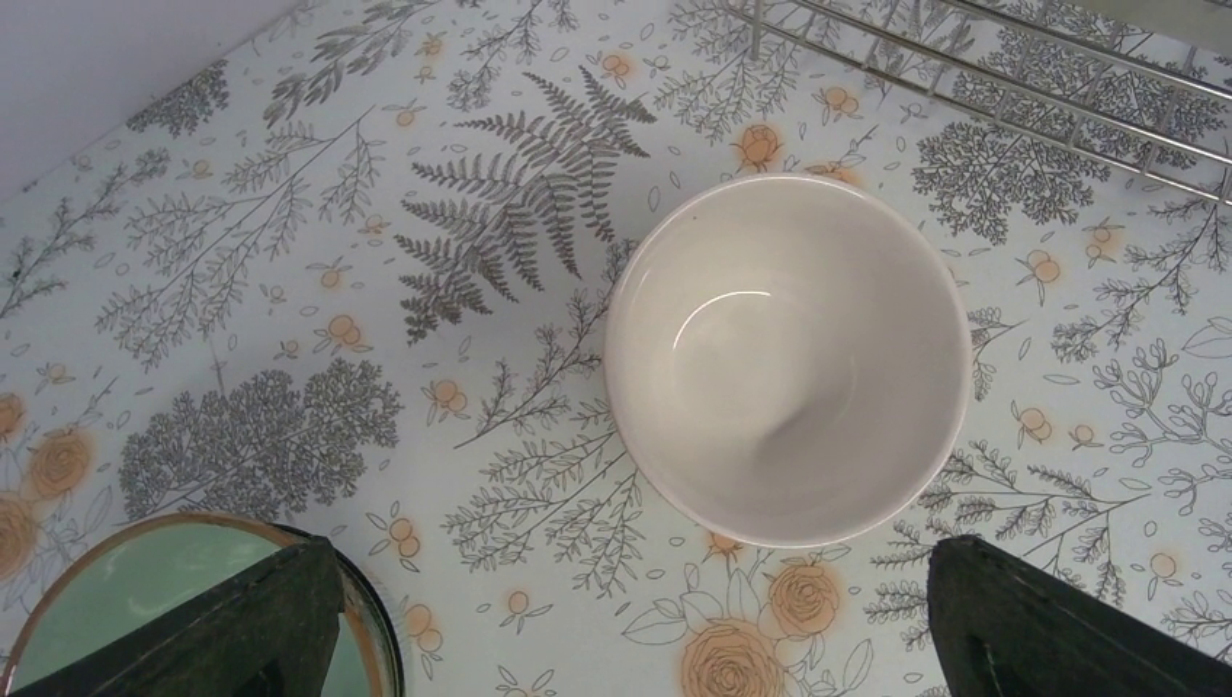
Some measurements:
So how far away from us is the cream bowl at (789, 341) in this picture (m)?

0.245 meters

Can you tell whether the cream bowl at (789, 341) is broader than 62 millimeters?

Yep

